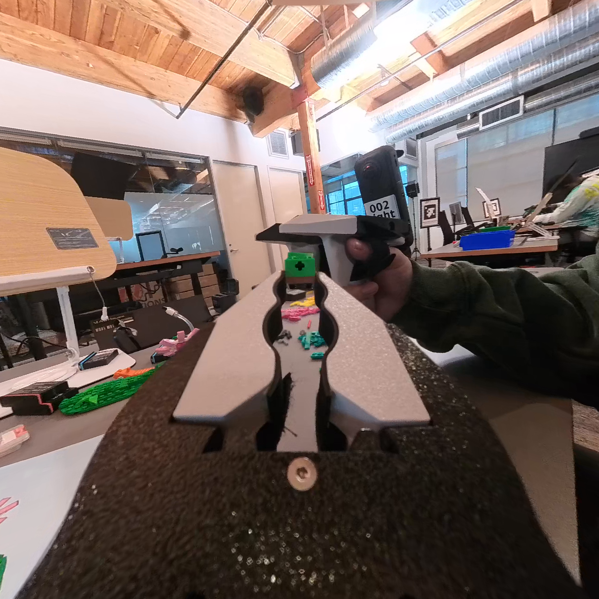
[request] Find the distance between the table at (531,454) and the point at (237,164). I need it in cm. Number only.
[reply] 516.5
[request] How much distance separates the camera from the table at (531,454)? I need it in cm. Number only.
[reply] 17.0
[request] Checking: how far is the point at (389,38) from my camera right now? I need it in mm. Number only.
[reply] 2330
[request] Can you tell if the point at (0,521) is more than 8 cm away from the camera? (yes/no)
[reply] Yes
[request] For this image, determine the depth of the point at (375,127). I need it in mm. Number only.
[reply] 4732
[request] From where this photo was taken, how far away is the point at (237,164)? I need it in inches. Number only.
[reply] 177.2
